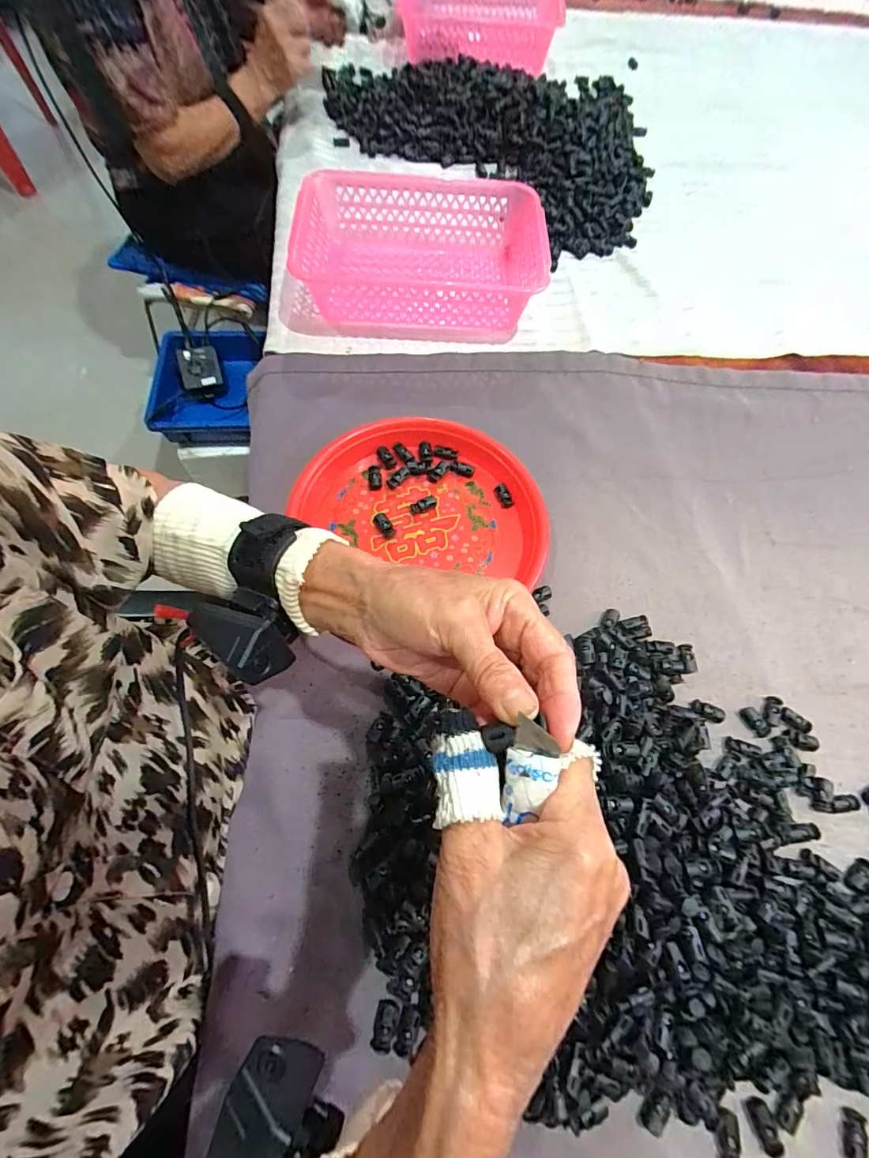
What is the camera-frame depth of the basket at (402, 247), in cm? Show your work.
Edge pixels: (287, 250), (550, 266)
Actual span parallel to the image plane ≈ 34.6 cm
Span in pixels = √((550 - 287)² + (266 - 250)²) = 263 px
Focal length ≈ 450 px
Depth = focal length × actual span / span in pixels = 450 × 34.6 / 263 = 59.2 cm
